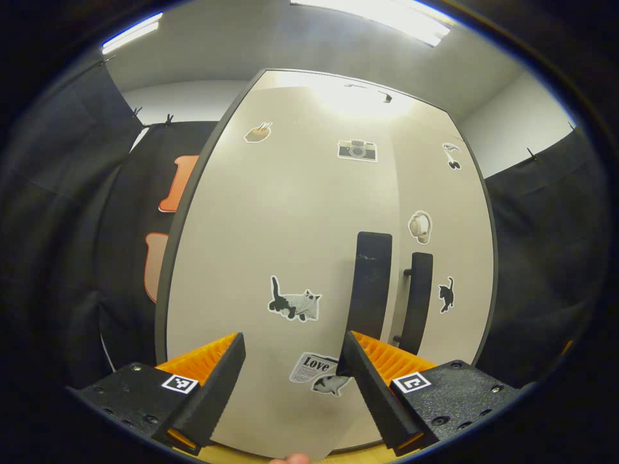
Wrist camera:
> I want to know how far the spot at (165,150) is from the spot at (301,350). Report lengths in cm.
97.1cm
> Say which is more distant from the camera: the spot at (165,150) or the spot at (175,287).
the spot at (165,150)
> For this photo, is the spot at (179,239) or the spot at (382,155) closer to the camera?
the spot at (179,239)
> Out of the spot at (378,131) and the spot at (301,350), which one is the farther away?
the spot at (378,131)
